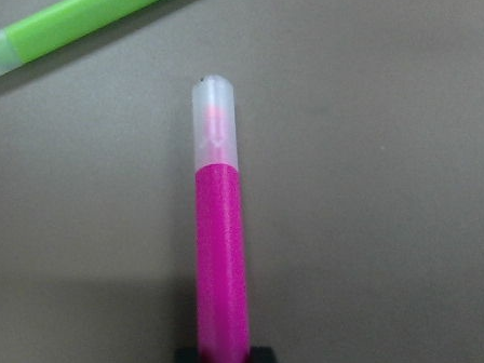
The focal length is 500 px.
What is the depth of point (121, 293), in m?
0.170
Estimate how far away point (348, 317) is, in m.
0.164
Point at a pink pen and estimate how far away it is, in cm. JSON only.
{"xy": [222, 297], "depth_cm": 15.2}
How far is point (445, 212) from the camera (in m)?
0.176
